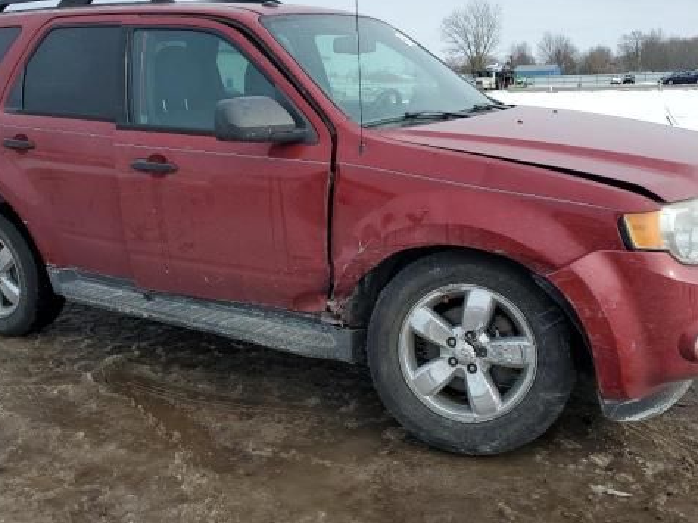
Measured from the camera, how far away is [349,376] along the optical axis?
13.7 feet

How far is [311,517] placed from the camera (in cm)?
283

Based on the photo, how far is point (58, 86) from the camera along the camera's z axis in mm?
4312

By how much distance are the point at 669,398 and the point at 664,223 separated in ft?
2.42

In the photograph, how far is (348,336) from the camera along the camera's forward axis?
11.4 ft

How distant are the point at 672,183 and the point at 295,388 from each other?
2.04 m

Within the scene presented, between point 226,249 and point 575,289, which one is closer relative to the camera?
point 575,289

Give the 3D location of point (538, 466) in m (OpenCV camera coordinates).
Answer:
(0.75, 0.81, 3.16)

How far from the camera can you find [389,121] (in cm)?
356

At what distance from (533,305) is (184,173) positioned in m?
1.74

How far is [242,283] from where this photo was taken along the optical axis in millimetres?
3714

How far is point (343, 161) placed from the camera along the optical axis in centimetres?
332

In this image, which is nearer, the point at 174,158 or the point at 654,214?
the point at 654,214

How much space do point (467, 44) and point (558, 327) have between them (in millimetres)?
79888

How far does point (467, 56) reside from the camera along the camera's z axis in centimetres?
7914

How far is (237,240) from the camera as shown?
365cm

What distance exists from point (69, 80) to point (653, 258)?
316 centimetres

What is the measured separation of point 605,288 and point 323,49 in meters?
1.85

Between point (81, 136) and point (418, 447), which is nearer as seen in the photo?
point (418, 447)

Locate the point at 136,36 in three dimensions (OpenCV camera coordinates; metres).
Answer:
(-1.11, -1.17, 4.03)

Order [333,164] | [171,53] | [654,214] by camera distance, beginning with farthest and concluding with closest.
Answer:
[171,53]
[333,164]
[654,214]

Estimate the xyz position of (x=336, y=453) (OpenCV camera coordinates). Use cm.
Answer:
(-5, 80, 331)

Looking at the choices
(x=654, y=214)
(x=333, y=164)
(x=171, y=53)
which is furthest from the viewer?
(x=171, y=53)
